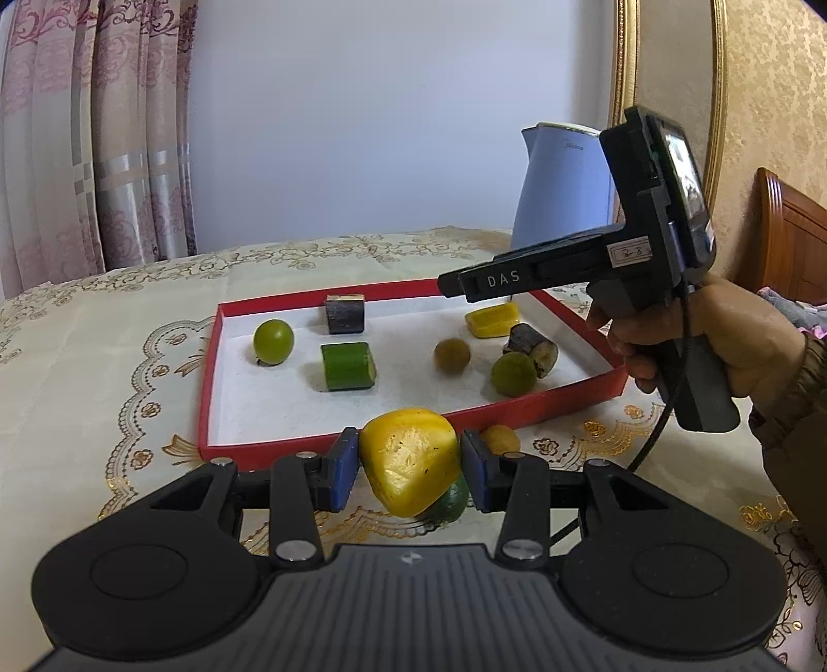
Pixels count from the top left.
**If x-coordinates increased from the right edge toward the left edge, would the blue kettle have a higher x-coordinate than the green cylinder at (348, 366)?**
No

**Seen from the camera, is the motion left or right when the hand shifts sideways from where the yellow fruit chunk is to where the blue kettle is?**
Right

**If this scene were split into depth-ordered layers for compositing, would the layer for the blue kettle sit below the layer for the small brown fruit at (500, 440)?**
Yes

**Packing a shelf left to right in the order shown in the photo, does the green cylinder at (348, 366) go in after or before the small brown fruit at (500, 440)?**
Before

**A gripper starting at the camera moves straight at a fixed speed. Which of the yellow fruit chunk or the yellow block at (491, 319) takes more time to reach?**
The yellow block

